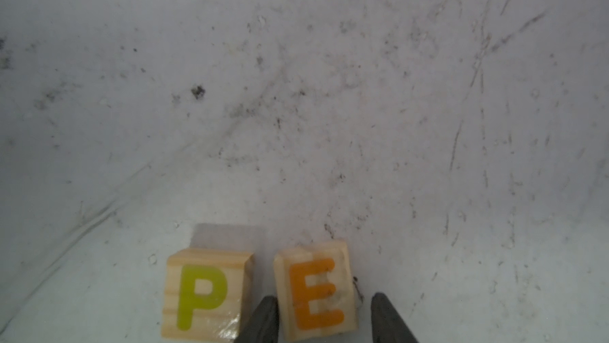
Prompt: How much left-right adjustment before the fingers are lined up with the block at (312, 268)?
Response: Left by 0.5 centimetres.

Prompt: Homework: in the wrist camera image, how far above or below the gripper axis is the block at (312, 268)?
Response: Up by 1.9 centimetres.

